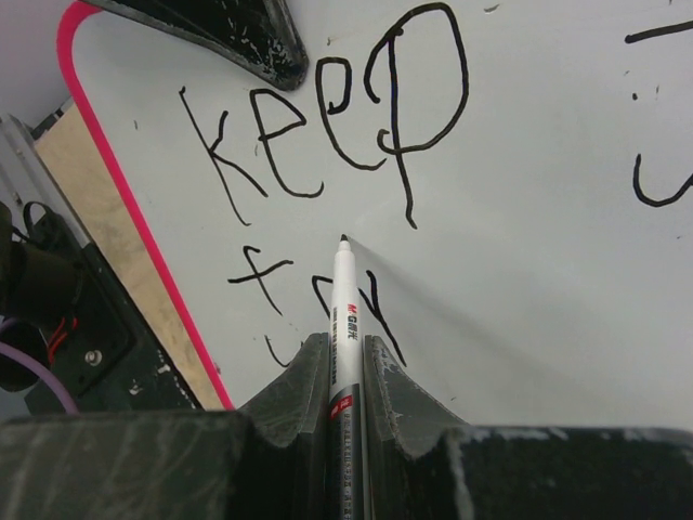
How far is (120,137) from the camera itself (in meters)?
0.192

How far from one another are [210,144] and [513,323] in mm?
137

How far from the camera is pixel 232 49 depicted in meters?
0.154

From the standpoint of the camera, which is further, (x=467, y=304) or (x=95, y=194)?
(x=95, y=194)

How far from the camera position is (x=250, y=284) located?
215 mm

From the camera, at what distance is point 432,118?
15.6cm

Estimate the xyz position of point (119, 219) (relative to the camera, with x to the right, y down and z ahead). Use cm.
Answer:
(-22.2, -4.0, 46.3)

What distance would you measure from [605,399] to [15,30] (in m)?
0.674

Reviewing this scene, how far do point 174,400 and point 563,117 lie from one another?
1.111 ft

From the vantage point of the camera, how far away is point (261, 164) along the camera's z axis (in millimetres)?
183

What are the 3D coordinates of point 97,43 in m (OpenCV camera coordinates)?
(-0.092, -0.080, 0.176)

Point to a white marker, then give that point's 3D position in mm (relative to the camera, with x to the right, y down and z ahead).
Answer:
(345, 314), at (0, 17, 146)

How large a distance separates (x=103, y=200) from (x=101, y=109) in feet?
1.080

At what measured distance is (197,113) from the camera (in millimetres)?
180

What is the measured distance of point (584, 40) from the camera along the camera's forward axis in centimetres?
13.2

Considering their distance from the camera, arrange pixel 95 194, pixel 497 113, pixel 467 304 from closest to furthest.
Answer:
pixel 497 113 → pixel 467 304 → pixel 95 194

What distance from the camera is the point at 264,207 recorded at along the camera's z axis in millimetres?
193

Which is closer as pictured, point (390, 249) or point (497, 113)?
point (497, 113)
